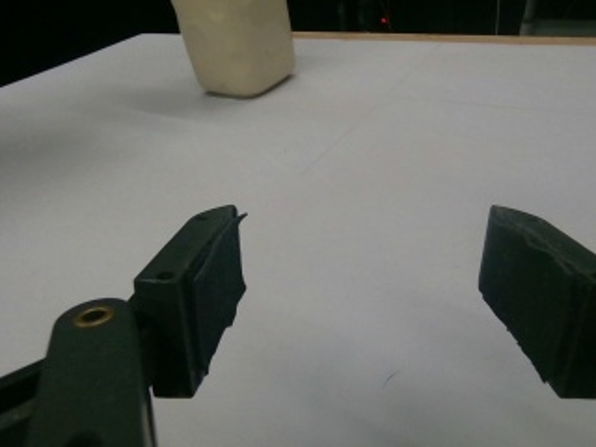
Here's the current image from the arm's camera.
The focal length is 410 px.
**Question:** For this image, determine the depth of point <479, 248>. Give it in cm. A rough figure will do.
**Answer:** 18

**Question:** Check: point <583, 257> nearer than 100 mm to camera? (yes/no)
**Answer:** Yes

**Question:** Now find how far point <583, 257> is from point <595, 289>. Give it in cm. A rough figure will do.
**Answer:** 1

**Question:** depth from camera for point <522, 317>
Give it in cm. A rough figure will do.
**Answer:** 8

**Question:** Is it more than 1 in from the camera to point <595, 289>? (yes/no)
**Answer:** Yes

